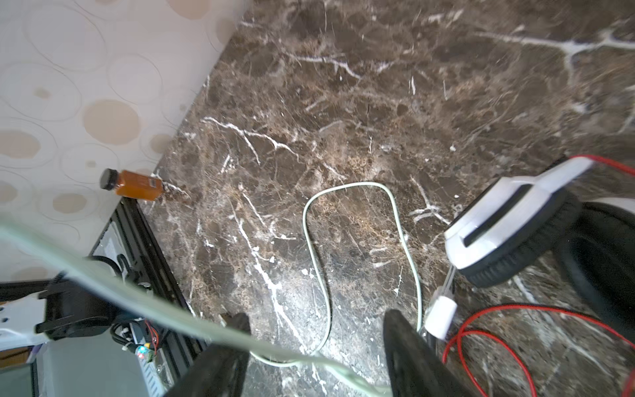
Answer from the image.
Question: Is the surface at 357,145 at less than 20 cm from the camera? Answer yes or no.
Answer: No.

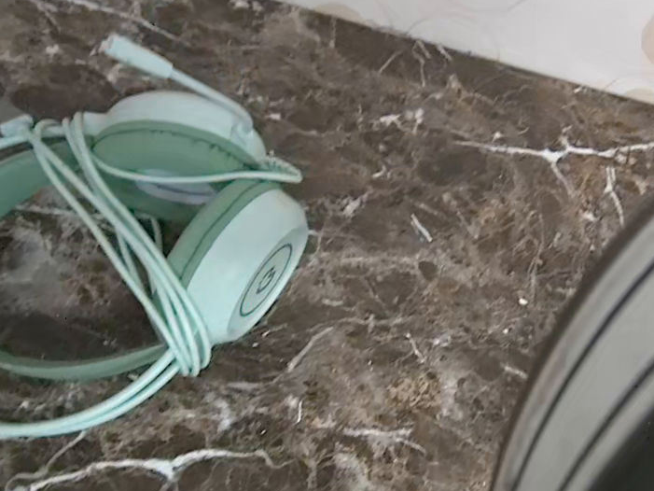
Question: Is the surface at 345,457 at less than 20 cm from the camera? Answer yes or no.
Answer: No.

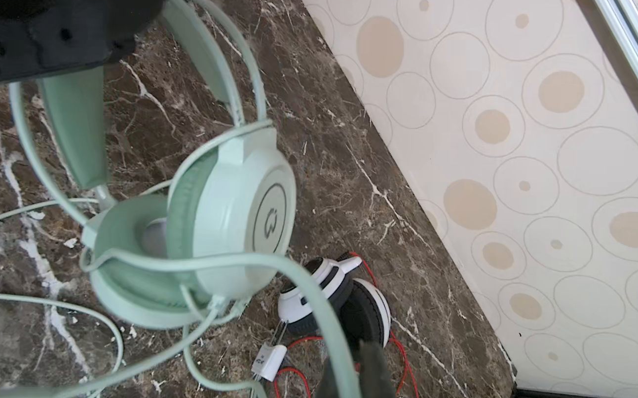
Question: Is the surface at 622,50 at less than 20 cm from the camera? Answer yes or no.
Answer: No.

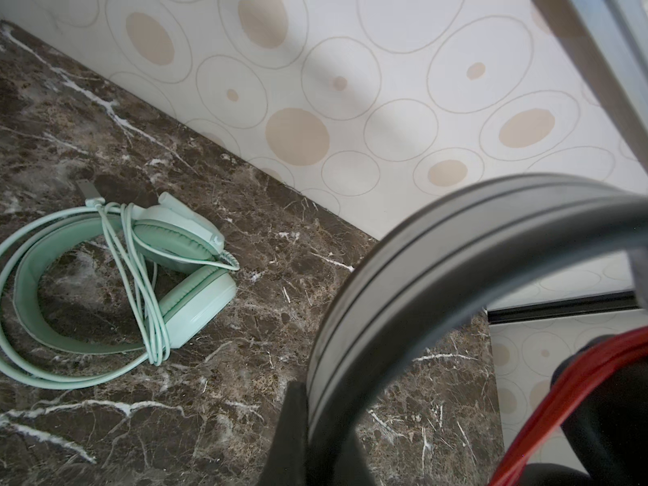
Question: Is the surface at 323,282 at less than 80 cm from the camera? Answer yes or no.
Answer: Yes.

